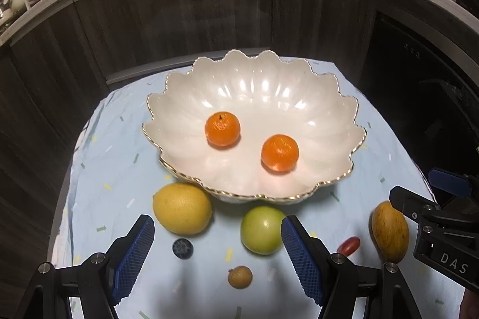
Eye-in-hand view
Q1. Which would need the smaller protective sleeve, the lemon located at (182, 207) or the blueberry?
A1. the blueberry

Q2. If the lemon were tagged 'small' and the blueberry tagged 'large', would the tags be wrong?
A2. yes

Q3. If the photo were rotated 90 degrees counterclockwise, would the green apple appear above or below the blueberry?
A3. above

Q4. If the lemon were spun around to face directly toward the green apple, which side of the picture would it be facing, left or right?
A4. right

